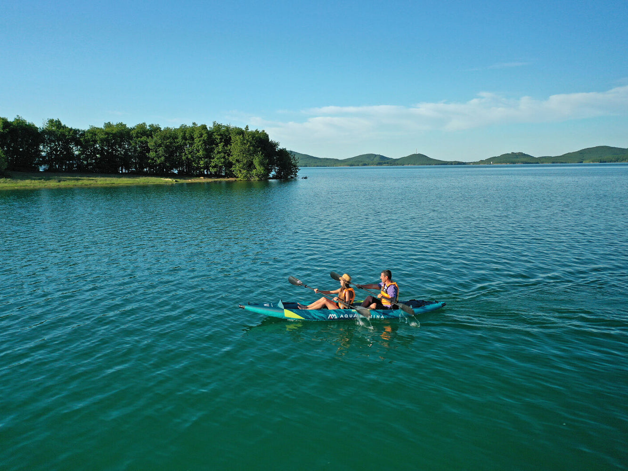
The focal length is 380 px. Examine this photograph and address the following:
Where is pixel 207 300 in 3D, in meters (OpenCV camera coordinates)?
(-5.25, 3.22, 18.91)

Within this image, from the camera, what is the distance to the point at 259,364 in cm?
1329

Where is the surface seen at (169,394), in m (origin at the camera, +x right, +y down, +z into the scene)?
(-4.32, 4.77, 11.46)

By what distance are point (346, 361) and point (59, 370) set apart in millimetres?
9591

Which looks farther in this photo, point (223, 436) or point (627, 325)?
point (627, 325)

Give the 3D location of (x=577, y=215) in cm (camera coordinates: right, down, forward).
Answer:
(2972, -225, 4260)

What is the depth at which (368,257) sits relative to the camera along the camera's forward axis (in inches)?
1025

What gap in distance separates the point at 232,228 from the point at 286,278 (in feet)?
57.2

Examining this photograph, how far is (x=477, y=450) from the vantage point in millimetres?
9223

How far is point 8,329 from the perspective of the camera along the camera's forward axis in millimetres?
15619

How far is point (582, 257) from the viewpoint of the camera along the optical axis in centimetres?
2495

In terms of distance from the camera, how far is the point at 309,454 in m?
9.19

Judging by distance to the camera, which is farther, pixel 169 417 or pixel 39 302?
pixel 39 302

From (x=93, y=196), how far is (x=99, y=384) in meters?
63.1

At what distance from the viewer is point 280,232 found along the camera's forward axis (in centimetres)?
3602

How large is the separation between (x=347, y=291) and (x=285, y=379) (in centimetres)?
587

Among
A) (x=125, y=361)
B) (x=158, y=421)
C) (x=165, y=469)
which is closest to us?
(x=165, y=469)

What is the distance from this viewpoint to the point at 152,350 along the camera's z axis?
14001mm

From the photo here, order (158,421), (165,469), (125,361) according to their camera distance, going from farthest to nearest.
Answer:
(125,361) → (158,421) → (165,469)

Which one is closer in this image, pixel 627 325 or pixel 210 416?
pixel 210 416

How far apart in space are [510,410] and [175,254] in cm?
2333

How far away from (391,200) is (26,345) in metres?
56.2

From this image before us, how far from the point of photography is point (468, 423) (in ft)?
33.3
